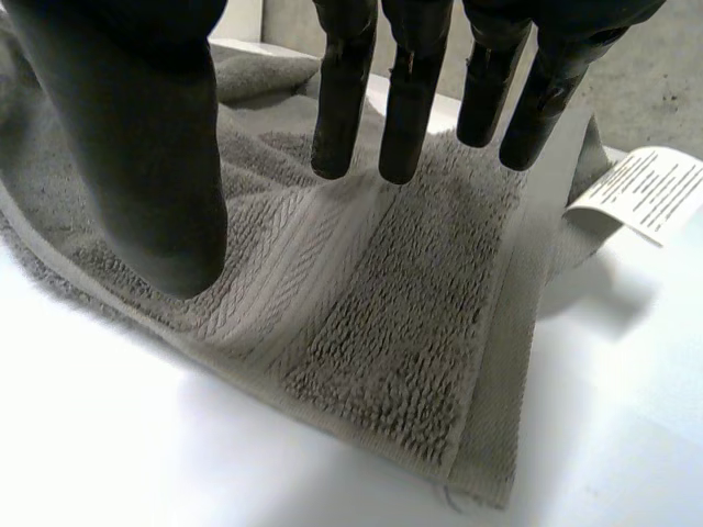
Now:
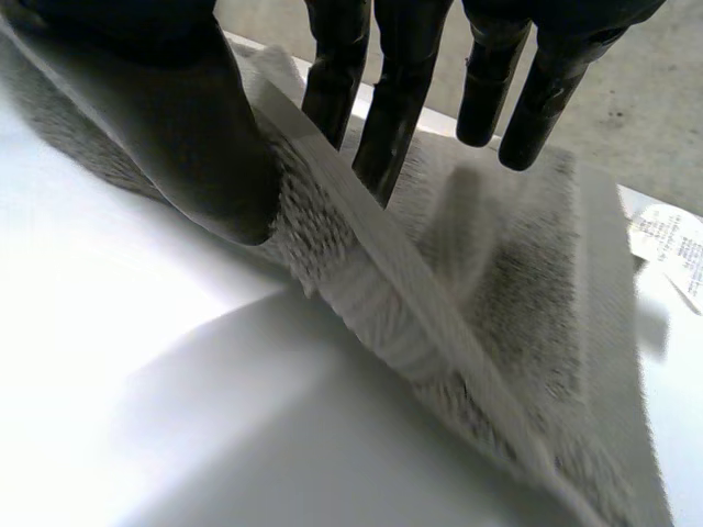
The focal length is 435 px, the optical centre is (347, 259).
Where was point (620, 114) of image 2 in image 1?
[674, 98]
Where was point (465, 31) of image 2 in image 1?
hidden
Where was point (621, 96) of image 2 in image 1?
[674, 79]
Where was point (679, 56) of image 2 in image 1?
out of view
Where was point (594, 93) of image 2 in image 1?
[646, 79]
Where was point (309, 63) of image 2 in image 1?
hidden
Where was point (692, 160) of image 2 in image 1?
out of view
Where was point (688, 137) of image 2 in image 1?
out of view
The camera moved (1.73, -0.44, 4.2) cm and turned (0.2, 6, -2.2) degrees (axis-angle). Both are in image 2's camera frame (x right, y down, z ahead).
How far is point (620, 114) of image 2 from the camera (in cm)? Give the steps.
Same point in image 1: (674, 98)
Lens distortion: small
Without the rotation = (674, 98) rotated by (-0.2, -6, 2.2) degrees = (613, 122)
Shift in y = 122 - 114 = 8 px, too small to triangulate
Depth by eye ~ 53.9 cm
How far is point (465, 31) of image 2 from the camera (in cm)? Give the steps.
Same point in image 1: hidden, so can't triangulate
Depth by eye ~ 61.7 cm
